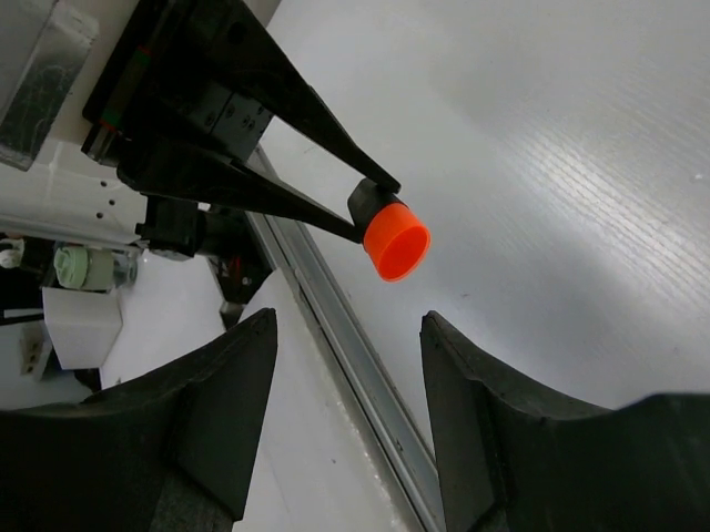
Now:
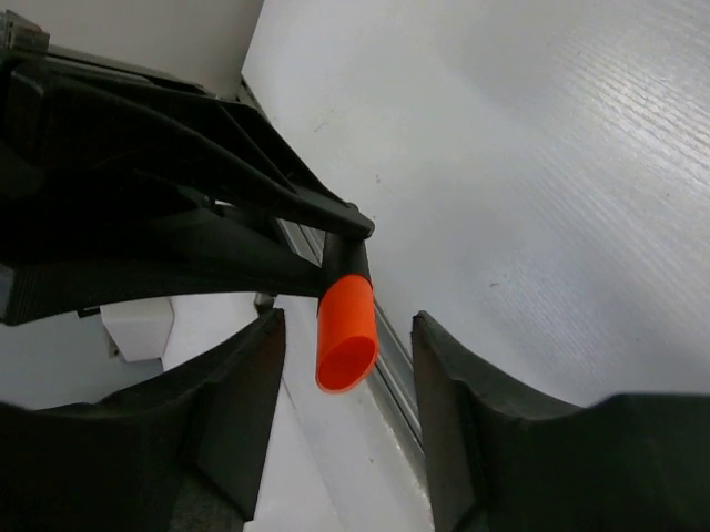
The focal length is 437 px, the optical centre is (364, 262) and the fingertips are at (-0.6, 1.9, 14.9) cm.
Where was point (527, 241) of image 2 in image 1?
[497, 257]
